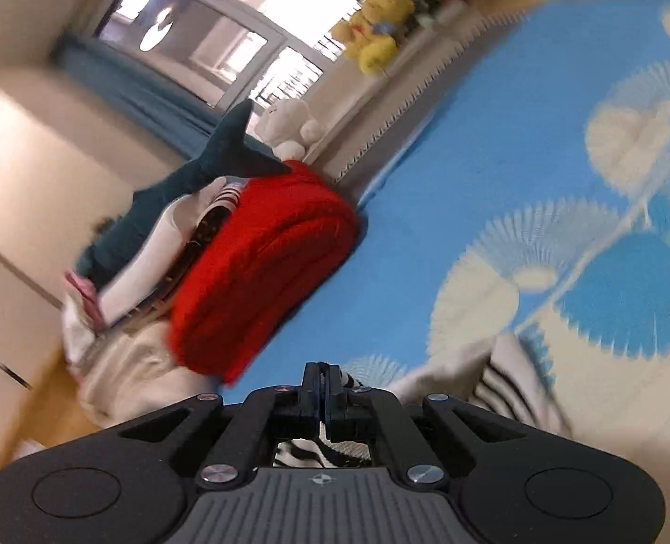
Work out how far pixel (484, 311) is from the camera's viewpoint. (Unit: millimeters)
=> 368 mm
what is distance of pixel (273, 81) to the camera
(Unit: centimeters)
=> 174.2 cm
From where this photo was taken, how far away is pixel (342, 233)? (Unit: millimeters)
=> 751 mm
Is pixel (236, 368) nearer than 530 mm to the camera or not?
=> No
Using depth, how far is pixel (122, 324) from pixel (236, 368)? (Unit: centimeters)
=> 39.4 cm
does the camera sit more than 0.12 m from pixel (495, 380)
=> Yes
